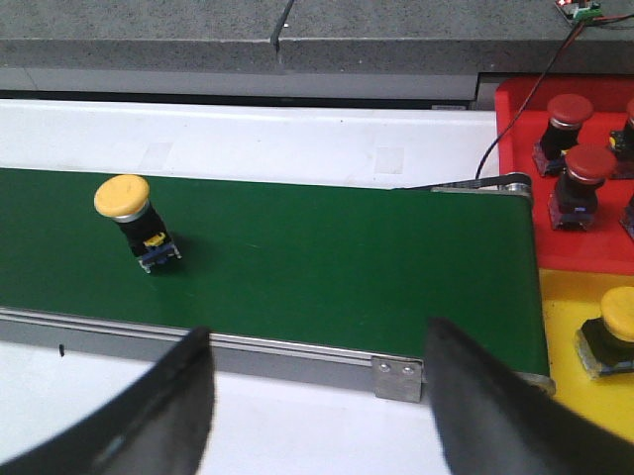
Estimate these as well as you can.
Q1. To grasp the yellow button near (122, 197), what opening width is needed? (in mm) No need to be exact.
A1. 36

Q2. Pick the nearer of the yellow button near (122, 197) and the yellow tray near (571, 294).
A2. yellow button

